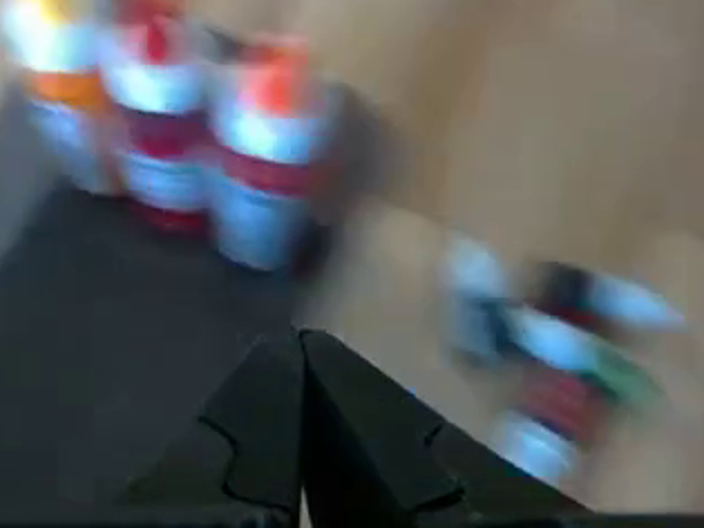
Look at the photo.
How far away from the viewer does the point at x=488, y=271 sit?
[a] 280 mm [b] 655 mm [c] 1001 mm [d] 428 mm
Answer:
a
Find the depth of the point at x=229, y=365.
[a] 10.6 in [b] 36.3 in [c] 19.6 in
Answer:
a
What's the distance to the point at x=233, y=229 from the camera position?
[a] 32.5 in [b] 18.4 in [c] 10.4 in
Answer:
c
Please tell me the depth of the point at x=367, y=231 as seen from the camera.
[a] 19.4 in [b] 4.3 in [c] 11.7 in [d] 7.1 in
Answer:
c
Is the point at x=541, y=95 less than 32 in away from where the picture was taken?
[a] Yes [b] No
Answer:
a
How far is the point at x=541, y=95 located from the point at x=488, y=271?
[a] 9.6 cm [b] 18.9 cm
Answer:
a
